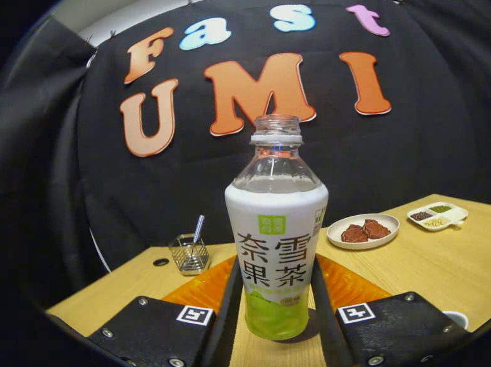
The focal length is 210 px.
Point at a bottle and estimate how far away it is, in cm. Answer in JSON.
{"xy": [275, 192], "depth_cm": 9.1}
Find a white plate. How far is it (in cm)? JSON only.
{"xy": [387, 221], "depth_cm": 48.1}
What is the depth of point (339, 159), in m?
0.650
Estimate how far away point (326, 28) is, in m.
0.658
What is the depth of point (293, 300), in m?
0.109
